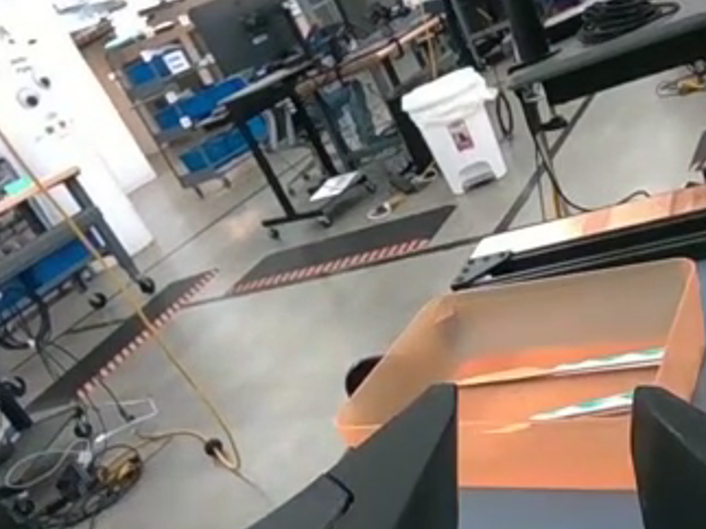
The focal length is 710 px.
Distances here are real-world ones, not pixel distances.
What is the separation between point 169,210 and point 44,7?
170.5 cm

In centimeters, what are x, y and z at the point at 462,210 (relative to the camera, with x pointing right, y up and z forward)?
(62.3, 30.2, 396.2)

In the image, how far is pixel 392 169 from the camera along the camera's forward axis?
5.11m

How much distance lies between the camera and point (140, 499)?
282.4cm

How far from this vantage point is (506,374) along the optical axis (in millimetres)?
615

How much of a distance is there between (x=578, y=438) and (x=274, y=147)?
5.41m

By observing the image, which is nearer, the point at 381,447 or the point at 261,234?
the point at 381,447

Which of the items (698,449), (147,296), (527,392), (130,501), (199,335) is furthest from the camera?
(147,296)

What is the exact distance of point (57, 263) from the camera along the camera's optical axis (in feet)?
15.29

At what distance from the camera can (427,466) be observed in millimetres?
76

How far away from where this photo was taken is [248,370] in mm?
3426

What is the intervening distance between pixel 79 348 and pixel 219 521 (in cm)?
272.9

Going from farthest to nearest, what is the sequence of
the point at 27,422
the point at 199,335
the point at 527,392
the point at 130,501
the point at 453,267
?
the point at 199,335, the point at 27,422, the point at 453,267, the point at 130,501, the point at 527,392

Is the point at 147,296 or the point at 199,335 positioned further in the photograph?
the point at 147,296

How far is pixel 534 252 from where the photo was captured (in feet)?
2.62

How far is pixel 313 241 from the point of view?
4.76 m

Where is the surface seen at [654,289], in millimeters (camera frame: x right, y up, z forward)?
(242, -20, 539)

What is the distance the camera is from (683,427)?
0.08m

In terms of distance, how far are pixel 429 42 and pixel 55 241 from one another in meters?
2.81

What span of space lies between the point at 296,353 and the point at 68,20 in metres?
3.79

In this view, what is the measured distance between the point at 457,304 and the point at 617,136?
336.5 cm

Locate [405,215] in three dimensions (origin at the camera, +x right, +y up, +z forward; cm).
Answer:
(33.4, 29.9, 434.9)

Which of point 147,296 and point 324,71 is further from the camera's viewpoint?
point 147,296
